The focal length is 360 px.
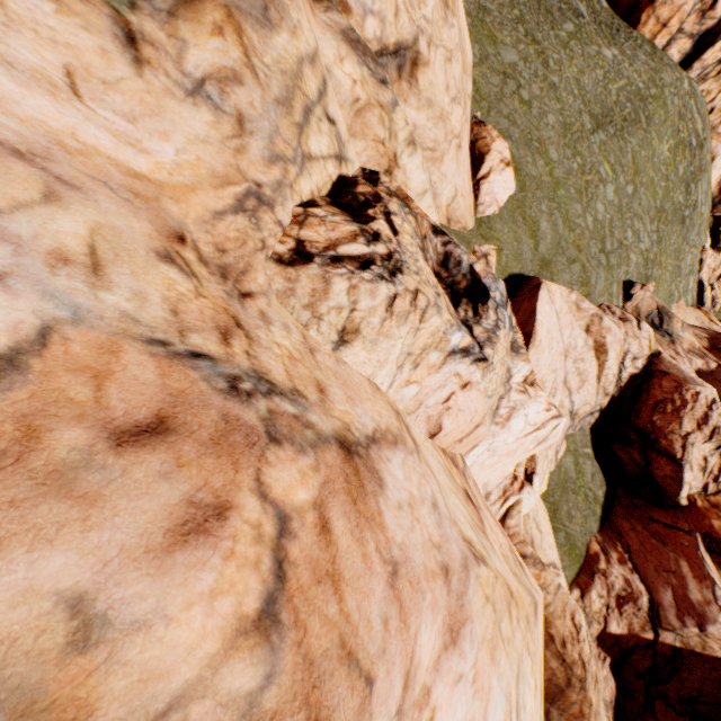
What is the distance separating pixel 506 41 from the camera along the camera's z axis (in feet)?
56.4

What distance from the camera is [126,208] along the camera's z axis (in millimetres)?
3518

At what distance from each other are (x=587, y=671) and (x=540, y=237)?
50.1ft

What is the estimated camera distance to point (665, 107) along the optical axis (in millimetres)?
24250

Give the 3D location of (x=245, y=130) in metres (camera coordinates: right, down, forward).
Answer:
(-1.63, -3.26, 5.10)

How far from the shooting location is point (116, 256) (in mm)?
3057

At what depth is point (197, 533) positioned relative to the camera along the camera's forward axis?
1.89 meters

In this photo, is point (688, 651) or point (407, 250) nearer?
point (407, 250)

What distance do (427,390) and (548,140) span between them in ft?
57.7

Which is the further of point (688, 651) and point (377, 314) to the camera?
point (688, 651)

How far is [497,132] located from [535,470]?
13.6 meters

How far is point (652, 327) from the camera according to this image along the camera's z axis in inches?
795

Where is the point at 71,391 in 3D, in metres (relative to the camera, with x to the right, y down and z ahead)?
(-1.62, 0.17, 2.03)

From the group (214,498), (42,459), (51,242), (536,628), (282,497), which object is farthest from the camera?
(536,628)

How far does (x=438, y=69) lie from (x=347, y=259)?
964 cm

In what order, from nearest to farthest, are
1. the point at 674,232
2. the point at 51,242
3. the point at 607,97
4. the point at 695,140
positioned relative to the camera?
the point at 51,242, the point at 607,97, the point at 674,232, the point at 695,140

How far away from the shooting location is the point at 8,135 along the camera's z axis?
2895 millimetres

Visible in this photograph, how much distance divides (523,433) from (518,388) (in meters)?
1.07

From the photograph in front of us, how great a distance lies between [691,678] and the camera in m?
12.8

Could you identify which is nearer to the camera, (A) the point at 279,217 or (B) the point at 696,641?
(A) the point at 279,217

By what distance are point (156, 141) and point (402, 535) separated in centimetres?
510

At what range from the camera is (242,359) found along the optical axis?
3186mm

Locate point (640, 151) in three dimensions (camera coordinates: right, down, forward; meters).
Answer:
(17.15, -12.80, 22.08)
